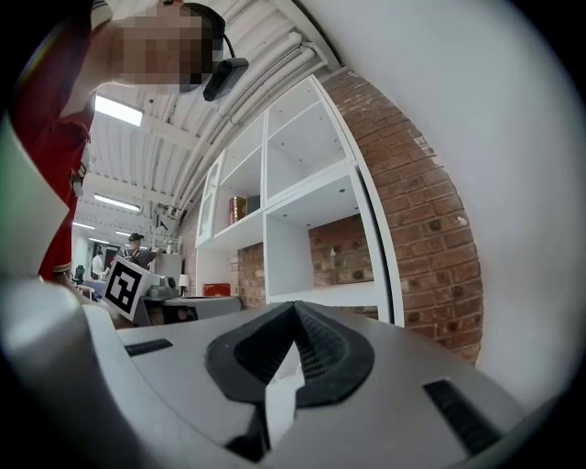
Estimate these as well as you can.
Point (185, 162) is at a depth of 6.3ft.
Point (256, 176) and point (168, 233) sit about 13.3ft from each other.
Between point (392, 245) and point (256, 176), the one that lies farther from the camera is point (256, 176).
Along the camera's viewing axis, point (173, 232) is 10.7ft out.
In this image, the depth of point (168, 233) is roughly 10.1ft.
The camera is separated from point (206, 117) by 4.3ft.
